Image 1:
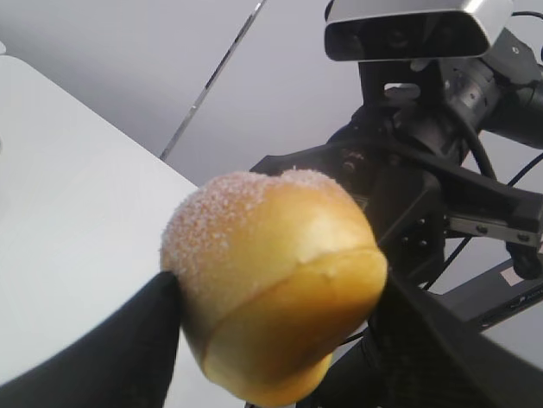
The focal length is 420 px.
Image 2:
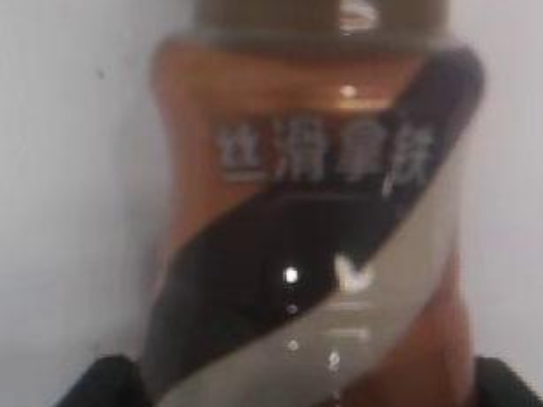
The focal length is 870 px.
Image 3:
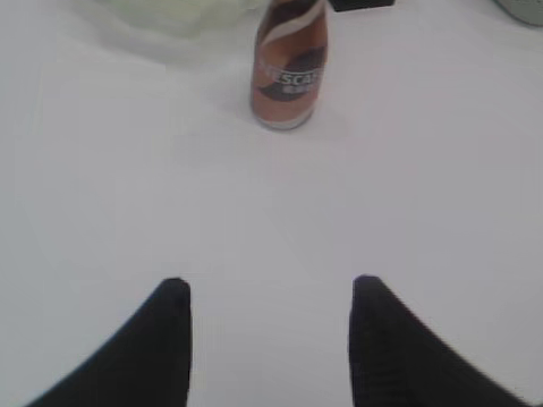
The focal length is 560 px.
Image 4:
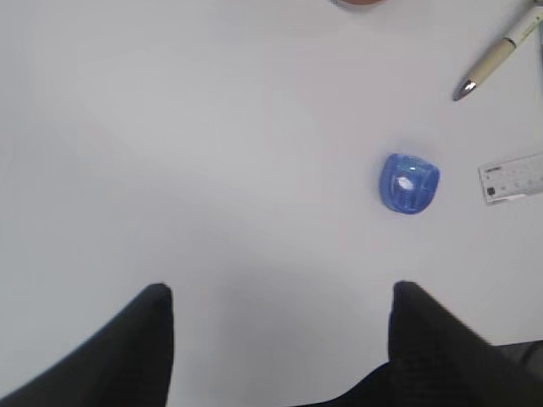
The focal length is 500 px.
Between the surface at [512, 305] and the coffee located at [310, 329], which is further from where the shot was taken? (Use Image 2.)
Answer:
It's the surface at [512, 305].
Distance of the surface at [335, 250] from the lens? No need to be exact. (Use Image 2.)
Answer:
The depth is 9 centimeters.
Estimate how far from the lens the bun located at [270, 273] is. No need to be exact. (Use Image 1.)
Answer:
The camera is 9 centimeters from the bun located at [270, 273].
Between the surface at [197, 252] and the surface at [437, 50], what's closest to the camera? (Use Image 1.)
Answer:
The surface at [197, 252] is nearer the lens.
